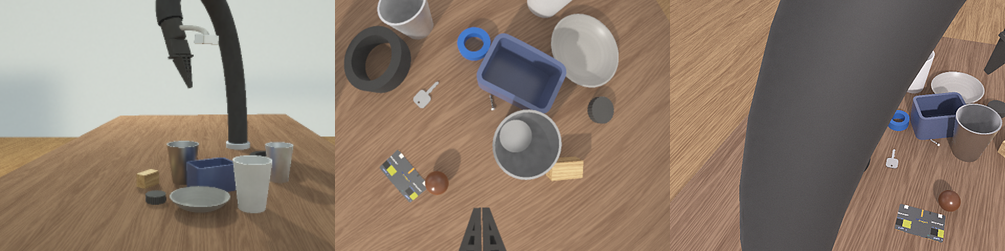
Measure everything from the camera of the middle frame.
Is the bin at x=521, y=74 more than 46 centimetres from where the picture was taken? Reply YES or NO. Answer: NO
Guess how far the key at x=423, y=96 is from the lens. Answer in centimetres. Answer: About 34.4 centimetres
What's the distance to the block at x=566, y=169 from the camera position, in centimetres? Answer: About 33.9 centimetres
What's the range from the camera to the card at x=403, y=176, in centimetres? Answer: About 35.0 centimetres
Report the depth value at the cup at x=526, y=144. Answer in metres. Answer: About 0.362 metres
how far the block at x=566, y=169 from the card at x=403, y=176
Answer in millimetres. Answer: About 279 millimetres
